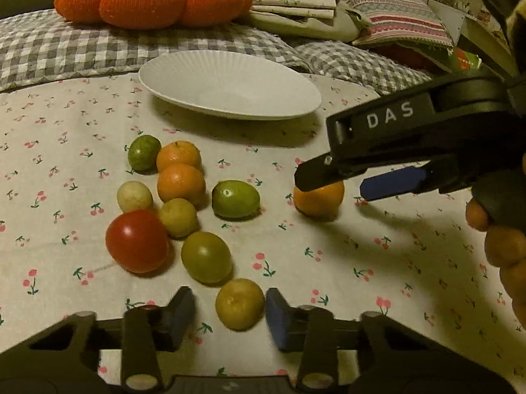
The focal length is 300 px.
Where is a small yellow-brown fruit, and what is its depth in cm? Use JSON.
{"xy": [239, 303], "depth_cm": 15.3}
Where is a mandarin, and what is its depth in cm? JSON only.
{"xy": [320, 201], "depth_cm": 21.4}
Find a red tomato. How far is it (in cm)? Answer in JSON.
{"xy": [137, 241], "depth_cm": 16.2}
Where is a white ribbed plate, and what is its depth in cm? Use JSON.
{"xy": [229, 87], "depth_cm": 37.0}
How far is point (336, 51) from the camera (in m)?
0.500
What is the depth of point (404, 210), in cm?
25.8
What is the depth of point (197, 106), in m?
0.245
